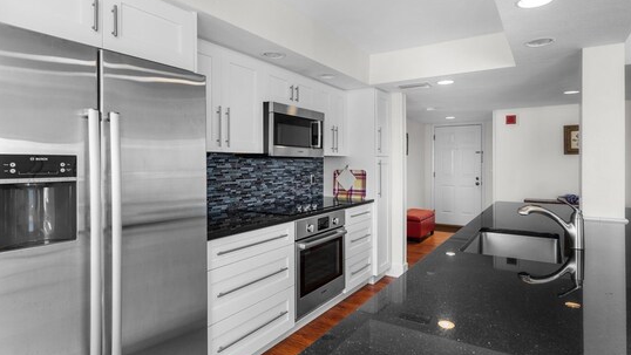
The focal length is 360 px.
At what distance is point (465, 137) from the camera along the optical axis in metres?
6.92

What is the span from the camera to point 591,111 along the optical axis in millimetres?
2463

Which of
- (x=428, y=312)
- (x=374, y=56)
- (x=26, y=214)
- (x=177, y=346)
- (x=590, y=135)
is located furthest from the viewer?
(x=374, y=56)

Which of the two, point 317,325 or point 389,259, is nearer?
point 317,325

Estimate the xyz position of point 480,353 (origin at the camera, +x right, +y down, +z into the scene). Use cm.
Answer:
(34, 36, 75)

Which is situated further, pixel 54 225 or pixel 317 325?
pixel 317 325

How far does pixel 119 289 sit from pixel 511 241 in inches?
76.9

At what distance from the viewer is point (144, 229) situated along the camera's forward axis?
5.08ft

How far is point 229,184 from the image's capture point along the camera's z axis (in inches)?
114

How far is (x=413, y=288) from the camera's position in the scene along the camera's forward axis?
1.13m

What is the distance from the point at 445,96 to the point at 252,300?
330 centimetres

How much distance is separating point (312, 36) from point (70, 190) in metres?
2.04

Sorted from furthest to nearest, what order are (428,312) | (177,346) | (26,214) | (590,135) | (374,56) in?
(374,56) → (590,135) → (177,346) → (26,214) → (428,312)

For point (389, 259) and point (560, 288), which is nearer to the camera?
point (560, 288)

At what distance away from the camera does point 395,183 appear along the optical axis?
13.6ft

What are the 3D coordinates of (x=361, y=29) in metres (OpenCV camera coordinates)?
(0.39, -1.22, 2.97)

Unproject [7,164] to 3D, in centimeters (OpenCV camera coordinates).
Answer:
(-95, -4, 115)

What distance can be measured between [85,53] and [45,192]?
52 cm

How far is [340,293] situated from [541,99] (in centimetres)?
365

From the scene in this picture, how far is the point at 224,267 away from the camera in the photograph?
2088 millimetres

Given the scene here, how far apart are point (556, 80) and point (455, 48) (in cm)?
117

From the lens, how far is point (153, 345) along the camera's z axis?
5.30 feet

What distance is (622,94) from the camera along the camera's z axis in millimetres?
2391
